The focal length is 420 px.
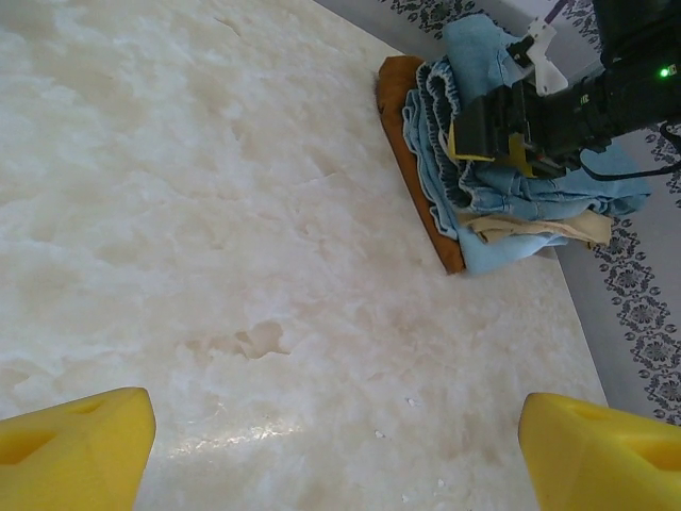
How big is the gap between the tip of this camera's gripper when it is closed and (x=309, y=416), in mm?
233

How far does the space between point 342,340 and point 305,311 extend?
0.136 feet

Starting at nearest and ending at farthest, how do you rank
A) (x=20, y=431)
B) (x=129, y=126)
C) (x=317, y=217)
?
(x=20, y=431), (x=129, y=126), (x=317, y=217)

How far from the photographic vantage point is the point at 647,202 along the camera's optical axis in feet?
2.209

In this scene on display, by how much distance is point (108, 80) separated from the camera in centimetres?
30.6

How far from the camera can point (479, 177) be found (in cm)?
44.5

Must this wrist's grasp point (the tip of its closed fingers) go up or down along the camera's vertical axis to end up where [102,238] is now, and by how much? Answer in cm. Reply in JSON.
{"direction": "up", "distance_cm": 4.7}

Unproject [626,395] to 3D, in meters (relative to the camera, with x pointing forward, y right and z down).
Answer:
(0.667, 0.472, 0.220)

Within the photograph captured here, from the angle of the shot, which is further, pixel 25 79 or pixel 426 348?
pixel 426 348

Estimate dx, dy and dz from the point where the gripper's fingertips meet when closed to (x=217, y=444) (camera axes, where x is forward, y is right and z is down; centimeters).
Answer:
(17.0, -7.4, 8.3)

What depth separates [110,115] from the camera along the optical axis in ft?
0.978

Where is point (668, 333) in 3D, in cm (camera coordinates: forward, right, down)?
(63.5, 51.5, 11.4)

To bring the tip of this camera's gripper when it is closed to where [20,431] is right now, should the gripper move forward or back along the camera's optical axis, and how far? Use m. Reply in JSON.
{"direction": "back", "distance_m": 0.023}

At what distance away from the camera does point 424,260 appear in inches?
18.54

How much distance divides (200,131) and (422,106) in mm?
258

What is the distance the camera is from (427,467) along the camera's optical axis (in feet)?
1.193

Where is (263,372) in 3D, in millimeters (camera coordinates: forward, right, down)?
(301, -50, 81)

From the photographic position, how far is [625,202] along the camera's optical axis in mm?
601

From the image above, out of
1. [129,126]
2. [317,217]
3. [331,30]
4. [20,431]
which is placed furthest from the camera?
[331,30]

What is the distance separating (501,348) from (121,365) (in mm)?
420

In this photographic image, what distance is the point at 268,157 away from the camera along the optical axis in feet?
1.246

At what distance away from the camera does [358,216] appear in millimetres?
426

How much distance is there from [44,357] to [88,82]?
0.638 ft

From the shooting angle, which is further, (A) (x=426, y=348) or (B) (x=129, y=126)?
(A) (x=426, y=348)

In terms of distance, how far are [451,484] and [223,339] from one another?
25.0cm

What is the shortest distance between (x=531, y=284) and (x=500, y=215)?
0.198m
